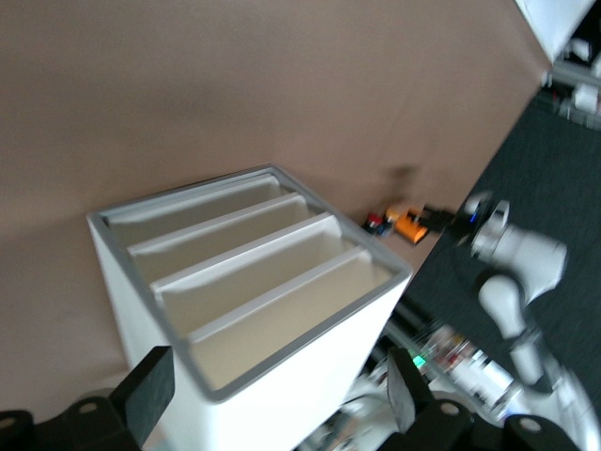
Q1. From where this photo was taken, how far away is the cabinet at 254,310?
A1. 37.3 cm.

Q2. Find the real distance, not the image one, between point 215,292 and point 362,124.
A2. 45.6 cm.

